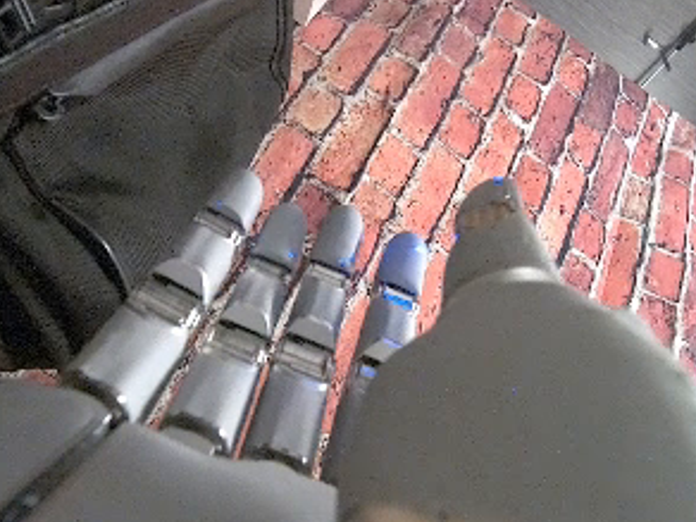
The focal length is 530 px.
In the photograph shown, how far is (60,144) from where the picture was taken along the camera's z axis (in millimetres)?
216

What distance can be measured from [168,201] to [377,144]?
0.594m

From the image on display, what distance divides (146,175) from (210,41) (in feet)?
0.362

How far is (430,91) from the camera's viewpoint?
0.933 metres

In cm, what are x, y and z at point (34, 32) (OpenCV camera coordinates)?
(-10.8, -7.1, 18.8)

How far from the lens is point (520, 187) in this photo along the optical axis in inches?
35.78

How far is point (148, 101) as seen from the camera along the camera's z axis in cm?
28.1

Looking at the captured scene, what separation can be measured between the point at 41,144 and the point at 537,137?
0.898m

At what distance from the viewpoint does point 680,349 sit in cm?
84.0

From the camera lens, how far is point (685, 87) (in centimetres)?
193.3

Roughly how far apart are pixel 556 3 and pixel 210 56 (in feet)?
6.297

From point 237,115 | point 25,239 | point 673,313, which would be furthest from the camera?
point 673,313

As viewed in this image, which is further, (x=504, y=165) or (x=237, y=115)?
(x=504, y=165)

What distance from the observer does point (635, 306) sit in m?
0.865

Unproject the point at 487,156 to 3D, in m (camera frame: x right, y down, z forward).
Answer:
(0.226, -0.152, 0.910)

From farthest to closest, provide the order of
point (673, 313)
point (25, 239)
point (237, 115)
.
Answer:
point (673, 313) > point (237, 115) > point (25, 239)

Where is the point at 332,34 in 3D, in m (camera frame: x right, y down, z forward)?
(-0.028, -0.338, 0.929)

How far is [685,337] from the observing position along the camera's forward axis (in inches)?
33.69

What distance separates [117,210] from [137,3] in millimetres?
80

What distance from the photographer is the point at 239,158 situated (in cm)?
36.5

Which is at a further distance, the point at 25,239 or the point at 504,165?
the point at 504,165

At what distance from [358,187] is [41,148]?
0.596 m
